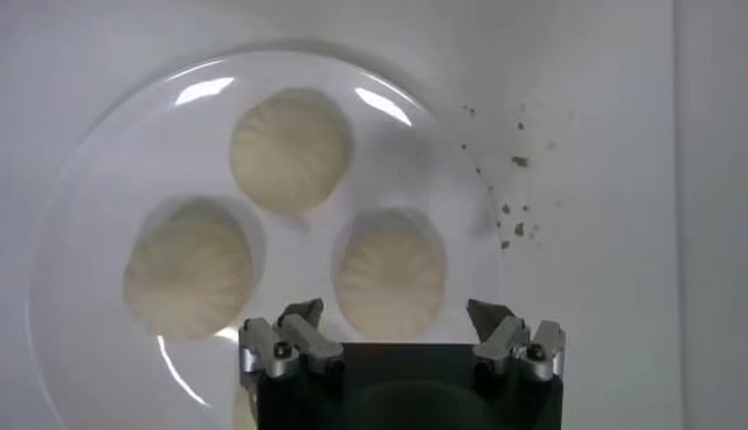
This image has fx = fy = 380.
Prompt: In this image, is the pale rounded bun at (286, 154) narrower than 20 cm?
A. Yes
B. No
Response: A

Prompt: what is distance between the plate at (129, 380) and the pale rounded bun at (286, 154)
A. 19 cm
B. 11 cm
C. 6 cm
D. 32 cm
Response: A

